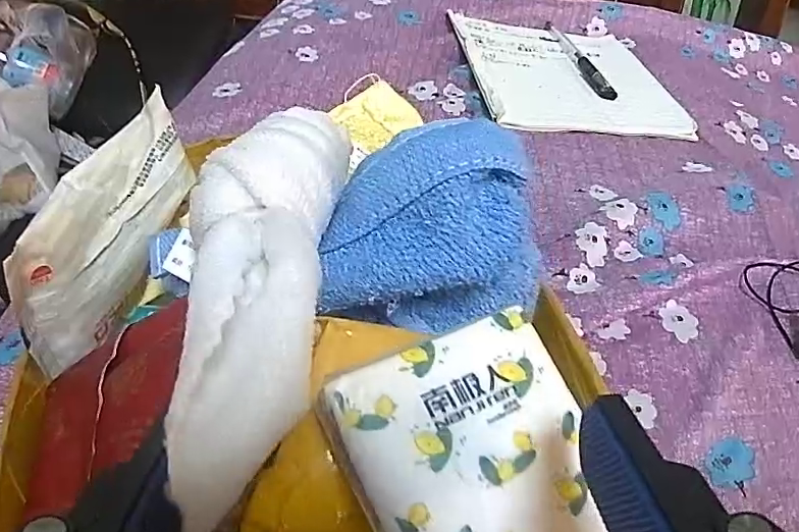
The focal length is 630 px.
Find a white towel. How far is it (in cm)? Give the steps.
Position in the image: (248, 284)
Edges: (182, 350), (309, 371)
Apparent size = sqrt((309 - 182)^2 + (371 - 350)^2) = 129 px
Real size: about 2.5 cm
Depth = focal length * real size / apparent size = 630 * 2.5 / 129 = 12.2 cm
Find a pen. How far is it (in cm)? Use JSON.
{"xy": [600, 84], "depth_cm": 48.4}
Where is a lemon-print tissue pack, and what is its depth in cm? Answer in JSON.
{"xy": [482, 478], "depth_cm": 12.7}
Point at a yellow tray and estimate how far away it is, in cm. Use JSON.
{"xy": [579, 356], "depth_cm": 20.7}
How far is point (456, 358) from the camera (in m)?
0.14
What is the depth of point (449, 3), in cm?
60.7
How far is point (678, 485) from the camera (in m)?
0.08
